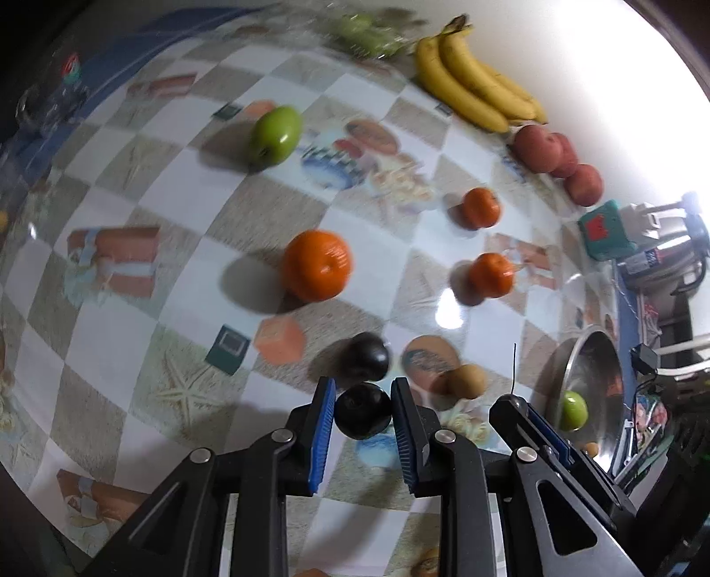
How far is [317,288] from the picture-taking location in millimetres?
140

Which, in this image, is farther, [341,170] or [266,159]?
[341,170]

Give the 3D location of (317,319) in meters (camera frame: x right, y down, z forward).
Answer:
(-0.025, 0.005, 0.164)

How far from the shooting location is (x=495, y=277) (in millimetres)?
185

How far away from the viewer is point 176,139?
152mm

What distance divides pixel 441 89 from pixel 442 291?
0.879 feet

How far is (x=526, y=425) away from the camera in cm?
12.3

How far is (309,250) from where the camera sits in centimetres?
13.5

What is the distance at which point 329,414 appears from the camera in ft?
0.32

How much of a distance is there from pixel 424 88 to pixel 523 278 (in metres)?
0.27

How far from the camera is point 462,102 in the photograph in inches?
9.73

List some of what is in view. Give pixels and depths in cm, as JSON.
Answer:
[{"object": "dark plum", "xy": [363, 411], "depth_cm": 11.4}]

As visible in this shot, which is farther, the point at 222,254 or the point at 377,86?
the point at 377,86

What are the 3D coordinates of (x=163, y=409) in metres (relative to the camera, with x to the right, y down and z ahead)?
(-0.115, 0.057, 0.122)

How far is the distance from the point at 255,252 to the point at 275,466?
13.2cm

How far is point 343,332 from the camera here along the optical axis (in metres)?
0.17

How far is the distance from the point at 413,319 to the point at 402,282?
27 mm

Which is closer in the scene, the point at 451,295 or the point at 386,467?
the point at 386,467
